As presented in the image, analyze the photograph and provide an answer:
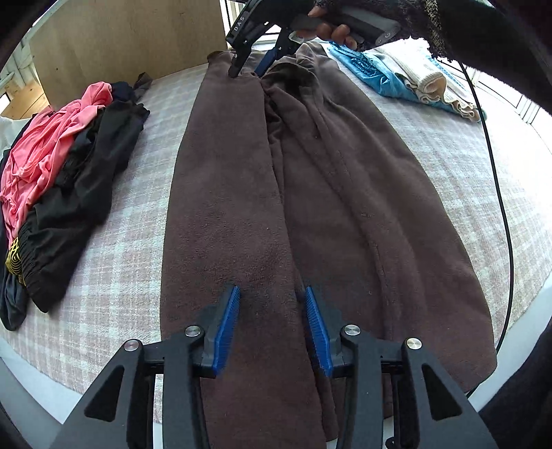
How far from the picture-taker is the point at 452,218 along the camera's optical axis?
148 mm

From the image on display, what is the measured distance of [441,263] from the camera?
0.369ft

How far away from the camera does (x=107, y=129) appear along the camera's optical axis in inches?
6.88

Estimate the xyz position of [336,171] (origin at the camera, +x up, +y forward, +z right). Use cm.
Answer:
(5.0, 16.2, 5.2)

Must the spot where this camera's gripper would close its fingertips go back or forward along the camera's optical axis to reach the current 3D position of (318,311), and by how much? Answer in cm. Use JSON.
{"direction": "back", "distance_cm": 4.2}

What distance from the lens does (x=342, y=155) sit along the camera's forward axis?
16.4 centimetres

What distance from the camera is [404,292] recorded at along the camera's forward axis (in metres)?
0.112

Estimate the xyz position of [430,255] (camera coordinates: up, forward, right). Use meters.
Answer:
(-0.016, 0.118, 0.111)

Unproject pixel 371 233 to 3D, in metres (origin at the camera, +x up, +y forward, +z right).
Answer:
(-0.001, 0.134, 0.068)

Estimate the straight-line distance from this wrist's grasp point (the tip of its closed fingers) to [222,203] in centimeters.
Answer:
6.4

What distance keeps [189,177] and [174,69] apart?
1.331 feet

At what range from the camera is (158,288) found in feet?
0.453

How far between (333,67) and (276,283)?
1.062 ft

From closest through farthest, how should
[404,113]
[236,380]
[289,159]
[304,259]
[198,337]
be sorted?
[198,337] < [236,380] < [304,259] < [289,159] < [404,113]

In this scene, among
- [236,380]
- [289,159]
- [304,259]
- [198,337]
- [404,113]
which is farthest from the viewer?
[404,113]

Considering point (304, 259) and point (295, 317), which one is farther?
point (304, 259)

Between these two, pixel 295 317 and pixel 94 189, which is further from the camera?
pixel 94 189

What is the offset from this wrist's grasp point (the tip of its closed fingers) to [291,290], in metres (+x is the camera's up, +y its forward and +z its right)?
(0.003, -0.019, 0.010)

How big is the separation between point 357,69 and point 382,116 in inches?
7.14

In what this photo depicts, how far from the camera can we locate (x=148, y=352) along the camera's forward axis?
63 millimetres

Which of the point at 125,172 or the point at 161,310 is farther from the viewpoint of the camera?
the point at 125,172

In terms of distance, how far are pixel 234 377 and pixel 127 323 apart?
9.9cm

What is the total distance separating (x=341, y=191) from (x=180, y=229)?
0.391 feet

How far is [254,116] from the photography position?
17.7 centimetres

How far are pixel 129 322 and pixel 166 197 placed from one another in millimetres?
114

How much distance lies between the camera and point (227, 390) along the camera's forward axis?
8.8 cm

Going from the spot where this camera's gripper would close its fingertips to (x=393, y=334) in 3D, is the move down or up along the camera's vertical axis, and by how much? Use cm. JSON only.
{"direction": "down", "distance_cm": 2.8}
